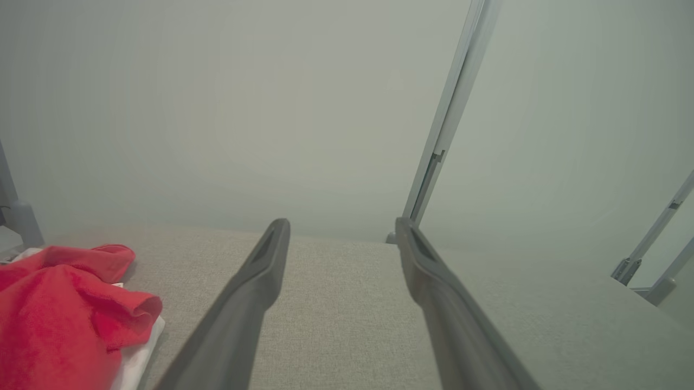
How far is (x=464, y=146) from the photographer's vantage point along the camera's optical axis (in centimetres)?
72.6

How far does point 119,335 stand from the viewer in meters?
0.200

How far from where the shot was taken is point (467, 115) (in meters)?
0.689

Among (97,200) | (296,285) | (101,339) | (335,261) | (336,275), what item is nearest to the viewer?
(101,339)

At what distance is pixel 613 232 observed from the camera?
3.099ft

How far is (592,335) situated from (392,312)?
1.018 feet

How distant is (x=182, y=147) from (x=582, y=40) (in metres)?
1.004

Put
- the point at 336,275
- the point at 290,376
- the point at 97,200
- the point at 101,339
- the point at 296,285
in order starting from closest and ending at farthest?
the point at 101,339 < the point at 290,376 < the point at 296,285 < the point at 336,275 < the point at 97,200

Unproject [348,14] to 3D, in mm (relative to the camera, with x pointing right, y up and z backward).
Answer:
(2, 404, -541)

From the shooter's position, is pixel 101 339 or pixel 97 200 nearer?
pixel 101 339

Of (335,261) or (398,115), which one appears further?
(398,115)

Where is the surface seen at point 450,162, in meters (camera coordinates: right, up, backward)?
(0.288, 0.130, -0.744)

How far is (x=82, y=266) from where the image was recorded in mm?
240

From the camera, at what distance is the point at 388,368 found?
26.1 cm

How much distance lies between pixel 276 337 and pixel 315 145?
47.7 centimetres

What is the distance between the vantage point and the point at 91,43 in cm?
47.4

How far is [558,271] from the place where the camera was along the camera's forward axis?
54.5 centimetres

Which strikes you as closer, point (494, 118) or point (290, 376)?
point (290, 376)

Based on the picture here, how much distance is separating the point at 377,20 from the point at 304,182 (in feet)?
1.312

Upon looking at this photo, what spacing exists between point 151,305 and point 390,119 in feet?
1.955

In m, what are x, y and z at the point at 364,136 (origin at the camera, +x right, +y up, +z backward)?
(0.040, 0.181, -0.661)

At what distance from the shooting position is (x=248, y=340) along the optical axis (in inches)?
2.74

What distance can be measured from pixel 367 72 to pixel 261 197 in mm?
395
